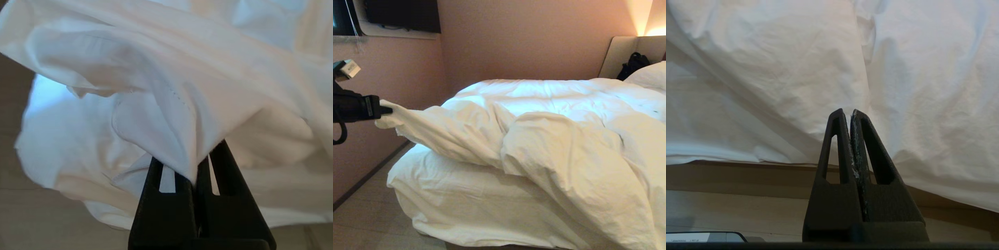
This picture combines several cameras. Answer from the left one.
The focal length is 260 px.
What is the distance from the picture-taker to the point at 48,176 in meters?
0.39

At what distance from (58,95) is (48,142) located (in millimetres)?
74

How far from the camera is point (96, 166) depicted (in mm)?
390

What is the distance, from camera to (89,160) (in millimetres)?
388

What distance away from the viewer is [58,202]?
0.83m

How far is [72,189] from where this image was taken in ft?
1.33

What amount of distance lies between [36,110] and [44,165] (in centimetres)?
8.7

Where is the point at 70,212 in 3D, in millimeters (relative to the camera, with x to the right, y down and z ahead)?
(-304, 280, 828)

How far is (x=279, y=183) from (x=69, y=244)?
0.66m

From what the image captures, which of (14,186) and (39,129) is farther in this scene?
(14,186)

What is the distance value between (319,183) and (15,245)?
819 millimetres

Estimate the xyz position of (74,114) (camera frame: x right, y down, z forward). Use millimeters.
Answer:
(-139, -16, 398)

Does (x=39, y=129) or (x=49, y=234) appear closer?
(x=39, y=129)

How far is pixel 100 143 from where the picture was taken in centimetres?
38.8

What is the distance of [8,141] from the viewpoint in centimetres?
89.5

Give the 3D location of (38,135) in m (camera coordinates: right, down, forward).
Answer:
(-0.196, 0.017, 0.399)

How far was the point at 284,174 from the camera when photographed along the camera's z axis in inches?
16.78

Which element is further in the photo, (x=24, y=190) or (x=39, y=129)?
(x=24, y=190)

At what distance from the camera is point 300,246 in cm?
90.8

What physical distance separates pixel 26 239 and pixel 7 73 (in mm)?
616

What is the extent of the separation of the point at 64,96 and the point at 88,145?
88 mm
